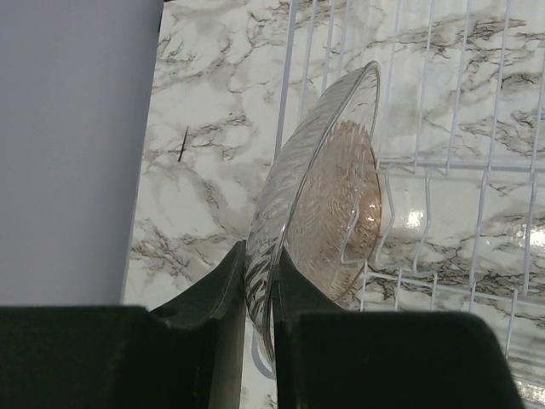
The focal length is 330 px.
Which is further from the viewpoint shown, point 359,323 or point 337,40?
point 337,40

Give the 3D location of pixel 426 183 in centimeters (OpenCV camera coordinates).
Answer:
(14.6, -2.4, 31.9)

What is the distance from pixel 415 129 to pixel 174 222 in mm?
315

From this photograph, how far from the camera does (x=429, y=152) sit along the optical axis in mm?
320

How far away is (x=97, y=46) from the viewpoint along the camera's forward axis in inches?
17.00

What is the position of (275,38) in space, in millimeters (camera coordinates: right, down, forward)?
(1, -203, 396)

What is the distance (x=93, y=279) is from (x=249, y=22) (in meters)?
0.412

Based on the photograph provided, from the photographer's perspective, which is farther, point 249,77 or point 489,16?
point 249,77

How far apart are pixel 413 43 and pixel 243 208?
0.827 feet

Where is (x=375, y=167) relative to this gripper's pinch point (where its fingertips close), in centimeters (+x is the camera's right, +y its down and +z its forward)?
(11.0, -6.1, 19.1)

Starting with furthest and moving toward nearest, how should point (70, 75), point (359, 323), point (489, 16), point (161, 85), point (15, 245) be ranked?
1. point (161, 85)
2. point (70, 75)
3. point (15, 245)
4. point (489, 16)
5. point (359, 323)

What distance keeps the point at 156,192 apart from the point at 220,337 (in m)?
0.425

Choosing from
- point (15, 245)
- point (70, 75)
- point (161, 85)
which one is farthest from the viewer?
point (161, 85)

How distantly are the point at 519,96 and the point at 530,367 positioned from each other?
0.767ft

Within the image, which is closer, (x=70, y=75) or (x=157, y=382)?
(x=157, y=382)

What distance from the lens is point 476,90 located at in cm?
30.5

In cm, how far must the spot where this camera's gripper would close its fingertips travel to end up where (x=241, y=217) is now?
25.9

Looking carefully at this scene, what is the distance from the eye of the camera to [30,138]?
377 mm

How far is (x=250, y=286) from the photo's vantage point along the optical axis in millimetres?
117

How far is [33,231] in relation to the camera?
39.7 centimetres

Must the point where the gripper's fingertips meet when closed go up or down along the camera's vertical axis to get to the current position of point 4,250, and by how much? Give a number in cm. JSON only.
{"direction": "down", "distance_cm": 2.9}

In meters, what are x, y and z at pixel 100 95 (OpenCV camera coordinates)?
(-0.235, -0.152, 0.445)

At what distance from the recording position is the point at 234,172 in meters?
0.413

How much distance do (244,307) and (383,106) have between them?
0.286 metres

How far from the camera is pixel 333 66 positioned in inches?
14.34

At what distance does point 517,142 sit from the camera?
0.290 m

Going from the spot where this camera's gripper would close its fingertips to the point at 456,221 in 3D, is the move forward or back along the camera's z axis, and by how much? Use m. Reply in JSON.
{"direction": "forward", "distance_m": 0.159}
